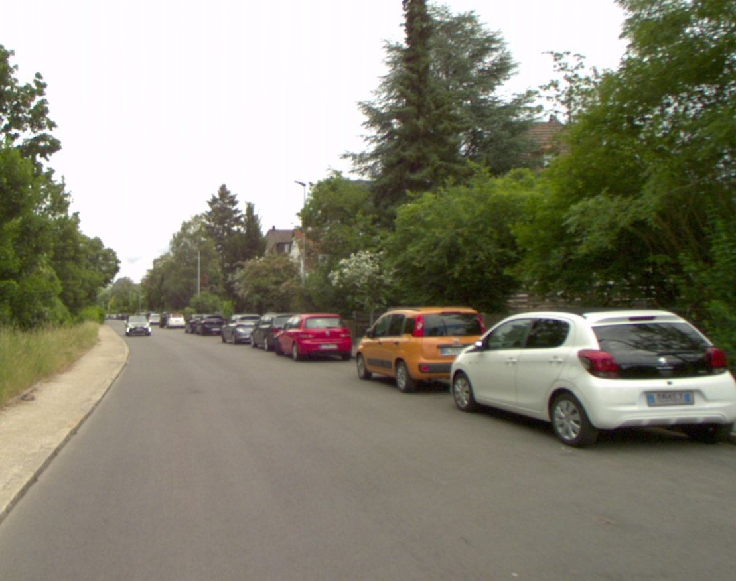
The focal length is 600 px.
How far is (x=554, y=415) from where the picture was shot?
7570 millimetres

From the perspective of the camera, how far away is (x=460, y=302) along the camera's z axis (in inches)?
759

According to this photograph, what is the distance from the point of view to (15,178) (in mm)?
18362

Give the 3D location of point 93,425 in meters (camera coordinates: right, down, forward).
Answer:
(-4.07, 2.02, 8.23)

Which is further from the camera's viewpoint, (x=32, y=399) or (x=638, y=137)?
(x=638, y=137)

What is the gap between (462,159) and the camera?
2787 cm

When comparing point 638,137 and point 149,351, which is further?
point 149,351

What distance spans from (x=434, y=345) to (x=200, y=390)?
475cm

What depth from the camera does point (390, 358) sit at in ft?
39.0

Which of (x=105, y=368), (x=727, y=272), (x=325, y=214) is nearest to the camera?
(x=727, y=272)

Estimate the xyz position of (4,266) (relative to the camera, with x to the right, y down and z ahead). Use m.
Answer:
(-11.87, -0.85, 17.51)

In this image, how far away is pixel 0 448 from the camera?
6.19 metres

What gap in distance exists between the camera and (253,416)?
927 centimetres

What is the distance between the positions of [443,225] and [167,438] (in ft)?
41.0

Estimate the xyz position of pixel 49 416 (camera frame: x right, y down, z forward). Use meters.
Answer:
(-4.88, 1.95, 8.31)

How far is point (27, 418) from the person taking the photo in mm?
8057

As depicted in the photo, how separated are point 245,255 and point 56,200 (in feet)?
85.4

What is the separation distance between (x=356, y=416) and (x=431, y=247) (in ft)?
31.2

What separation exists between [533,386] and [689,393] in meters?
1.39

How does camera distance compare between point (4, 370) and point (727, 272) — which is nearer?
point (4, 370)

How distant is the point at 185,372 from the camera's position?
51.8 feet

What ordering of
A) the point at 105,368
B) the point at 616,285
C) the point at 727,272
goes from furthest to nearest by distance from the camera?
the point at 105,368, the point at 616,285, the point at 727,272

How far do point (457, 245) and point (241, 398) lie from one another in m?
8.84
